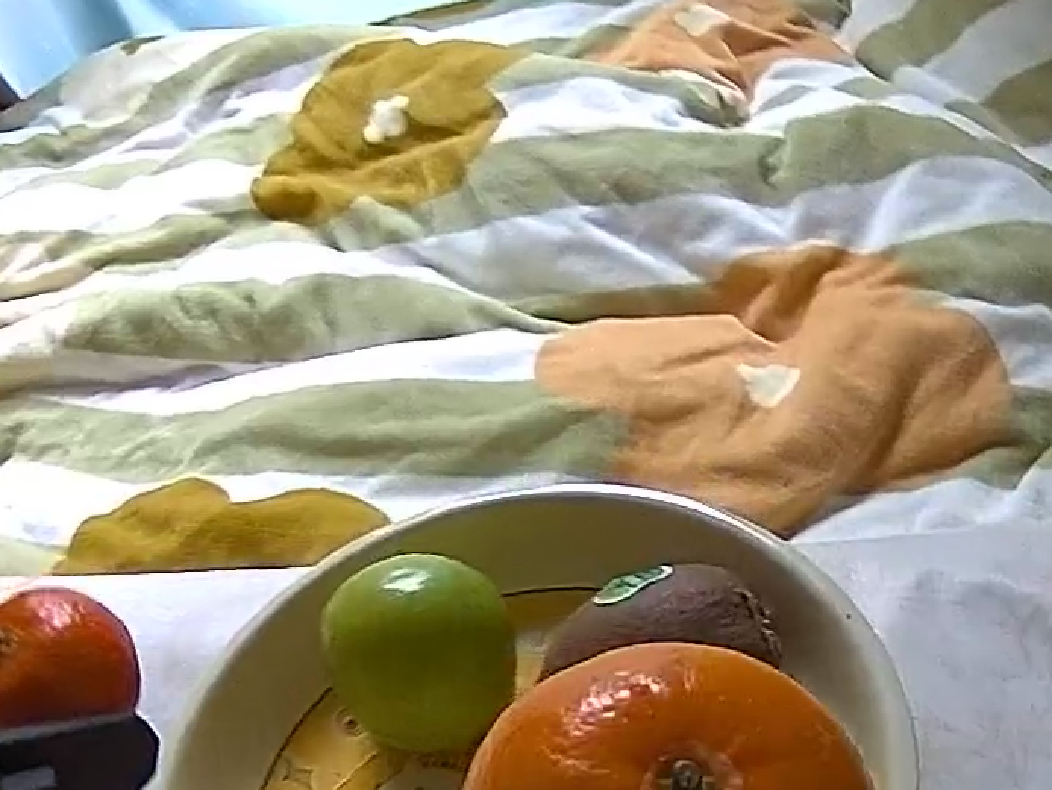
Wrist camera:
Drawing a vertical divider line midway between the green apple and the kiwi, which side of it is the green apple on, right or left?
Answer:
Left.
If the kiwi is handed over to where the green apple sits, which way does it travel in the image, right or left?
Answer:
Left.
